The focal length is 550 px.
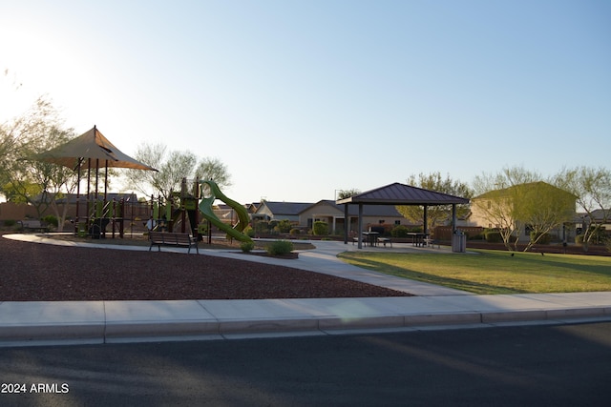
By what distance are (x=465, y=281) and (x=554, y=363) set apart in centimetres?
825

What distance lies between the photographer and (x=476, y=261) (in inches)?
933

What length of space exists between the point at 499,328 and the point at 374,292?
11.2ft

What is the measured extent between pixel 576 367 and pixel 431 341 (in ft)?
6.72

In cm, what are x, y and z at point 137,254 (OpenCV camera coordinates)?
(-554, 167, 1827)

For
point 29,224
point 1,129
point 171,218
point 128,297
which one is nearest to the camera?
point 128,297

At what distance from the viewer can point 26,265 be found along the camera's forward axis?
45.1 ft

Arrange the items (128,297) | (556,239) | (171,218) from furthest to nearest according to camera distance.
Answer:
(556,239)
(171,218)
(128,297)

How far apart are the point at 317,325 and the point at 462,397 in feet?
11.9

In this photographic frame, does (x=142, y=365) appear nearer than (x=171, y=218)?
Yes

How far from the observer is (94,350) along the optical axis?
280 inches

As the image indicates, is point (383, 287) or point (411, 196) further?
point (411, 196)

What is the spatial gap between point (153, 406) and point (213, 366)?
1.43 meters

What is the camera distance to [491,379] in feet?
21.0

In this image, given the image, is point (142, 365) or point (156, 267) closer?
point (142, 365)

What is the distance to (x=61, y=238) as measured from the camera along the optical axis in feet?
82.5

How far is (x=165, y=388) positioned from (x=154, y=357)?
3.99 feet

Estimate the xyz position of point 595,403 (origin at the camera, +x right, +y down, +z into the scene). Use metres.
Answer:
(2.95, 2.04, 5.63)

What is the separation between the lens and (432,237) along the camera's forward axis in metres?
47.5

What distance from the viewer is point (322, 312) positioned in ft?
31.9

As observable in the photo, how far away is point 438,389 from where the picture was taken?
5.99 m

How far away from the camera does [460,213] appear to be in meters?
56.6

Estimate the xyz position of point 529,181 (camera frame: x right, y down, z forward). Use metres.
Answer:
(16.44, -1.61, 40.59)
